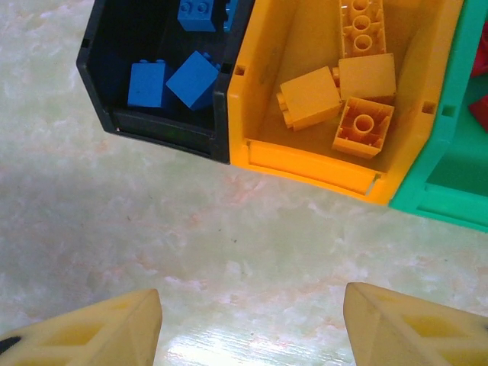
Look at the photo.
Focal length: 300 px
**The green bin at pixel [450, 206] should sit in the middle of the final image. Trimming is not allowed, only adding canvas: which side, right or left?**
right

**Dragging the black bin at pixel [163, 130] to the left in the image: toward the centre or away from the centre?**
away from the centre

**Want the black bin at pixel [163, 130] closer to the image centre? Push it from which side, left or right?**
left

